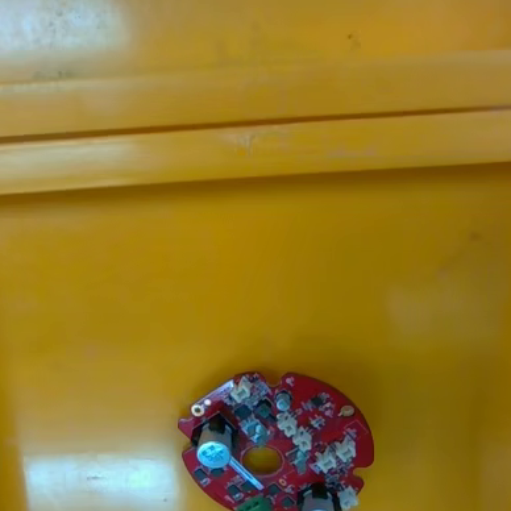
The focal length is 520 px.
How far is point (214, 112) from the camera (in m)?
0.15
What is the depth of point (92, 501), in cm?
27.3
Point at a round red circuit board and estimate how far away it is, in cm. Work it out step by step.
Pixel: (274, 452)
Endpoints: (187, 449), (373, 449)
Size in the image = 373 - 187 = 186 px
True size ≈ 8.9 cm
Depth = focal length × true size / size in the image = 520 × 8.9 / 186 = 24.9 cm
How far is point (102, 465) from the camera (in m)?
0.27
